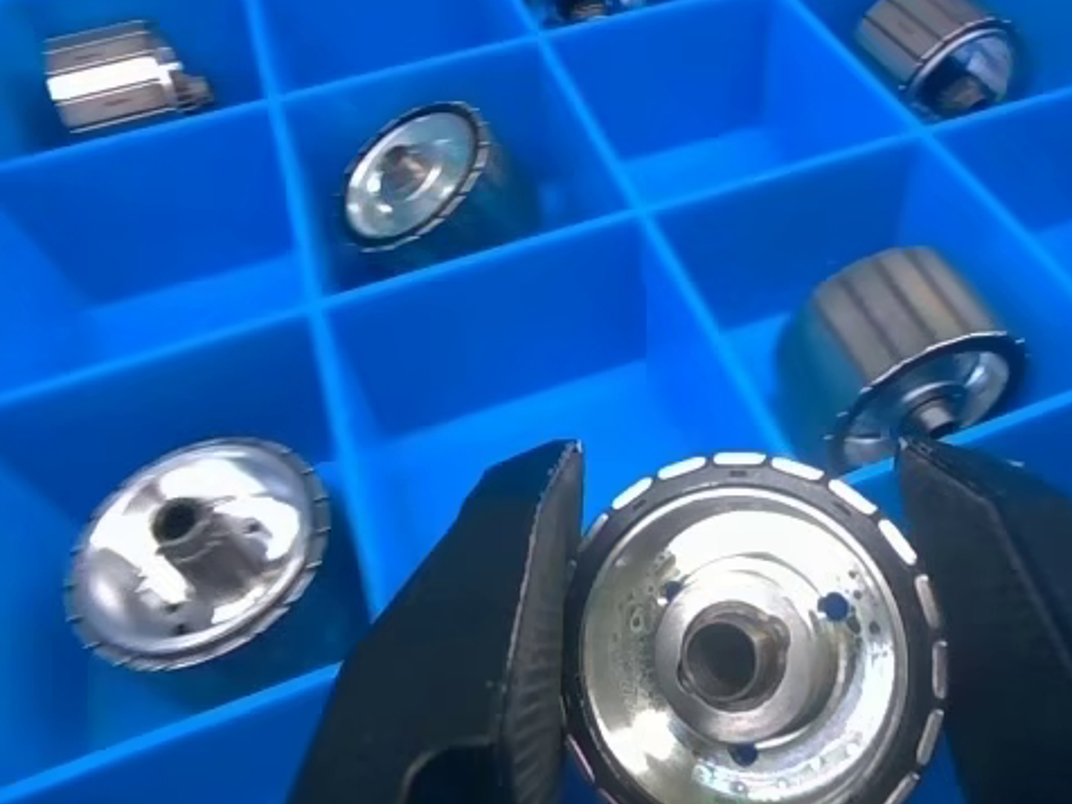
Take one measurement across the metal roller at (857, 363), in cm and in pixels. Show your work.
True size ~ 3.4 cm
Edges: (781, 393), (992, 313)
Size in pixels = sqrt((992 - 781)**2 + (393 - 313)**2) = 226 px
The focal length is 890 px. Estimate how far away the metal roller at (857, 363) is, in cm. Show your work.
Distance from the camera = focal length * true size / size in pixels = 890 * 3.4 / 226 = 13.4 cm
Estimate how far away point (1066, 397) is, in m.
0.12
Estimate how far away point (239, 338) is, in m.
0.13
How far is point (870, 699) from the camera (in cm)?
8.8
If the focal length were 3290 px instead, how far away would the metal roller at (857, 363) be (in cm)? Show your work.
Distance from the camera = focal length * true size / size in pixels = 3290 * 3.4 / 226 = 49.5 cm
